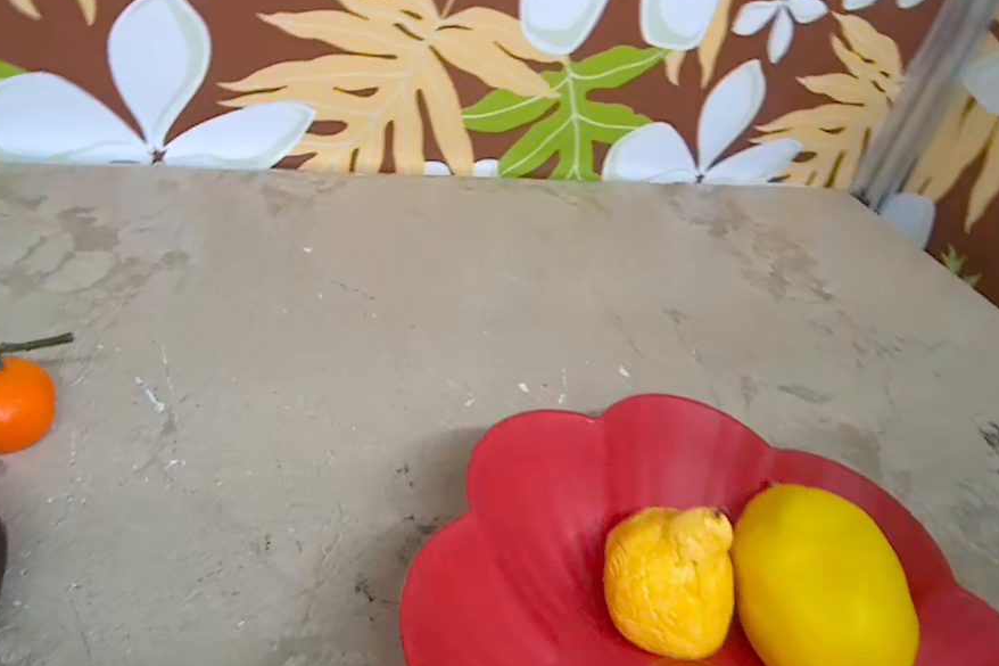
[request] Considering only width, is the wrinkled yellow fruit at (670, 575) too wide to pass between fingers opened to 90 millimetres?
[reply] No
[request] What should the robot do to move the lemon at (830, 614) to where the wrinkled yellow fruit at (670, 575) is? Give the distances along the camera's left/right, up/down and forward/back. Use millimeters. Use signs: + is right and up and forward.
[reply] [-58, +11, +10]
